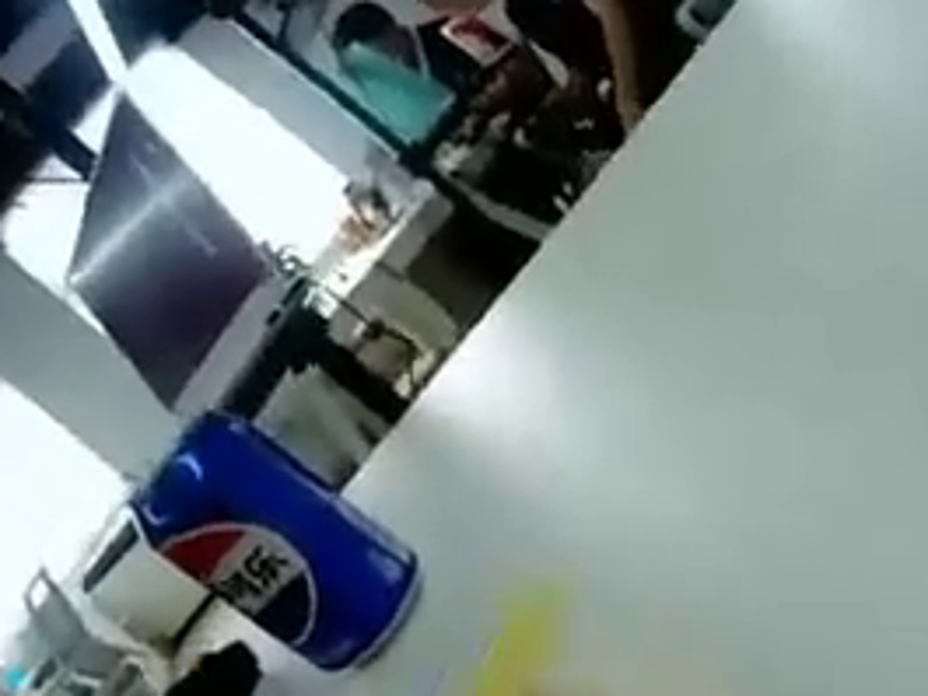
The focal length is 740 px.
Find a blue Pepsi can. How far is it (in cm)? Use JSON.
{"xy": [236, 508], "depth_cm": 26.5}
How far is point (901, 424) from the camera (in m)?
0.14
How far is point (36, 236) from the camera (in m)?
3.94
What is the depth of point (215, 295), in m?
0.67
